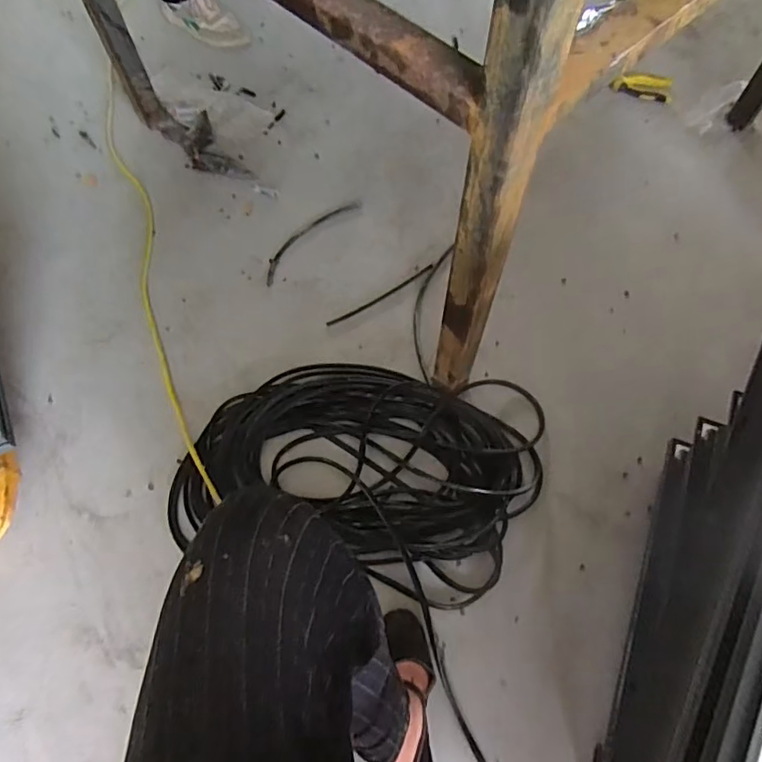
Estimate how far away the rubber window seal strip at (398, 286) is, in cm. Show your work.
Edges: (329, 327), (452, 251)
Physical size across the line of sight: about 28.1 cm
Apparent size = sqrt((452 - 329)^2 + (327 - 251)^2) = 145 px
Focal length: about 550 px
Depth = focal length * physical size / apparent size = 550 * 28.1 / 145 = 106.6 cm
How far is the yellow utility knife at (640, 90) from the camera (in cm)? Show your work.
Edges: (609, 84), (670, 97)
Physical size across the line of sight: about 14.4 cm
Apparent size = sqrt((670 - 609)^2 + (97 - 84)^2) = 62 px
Depth = focal length * physical size / apparent size = 550 * 14.4 / 62 = 127.7 cm
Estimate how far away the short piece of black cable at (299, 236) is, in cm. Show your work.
Edges: (265, 282), (358, 201)
Physical size across the line of sight: about 25.1 cm
Apparent size = sqrt((358 - 265)^2 + (282 - 201)^2) = 123 px
Depth = focal length * physical size / apparent size = 550 * 25.1 / 123 = 112.2 cm
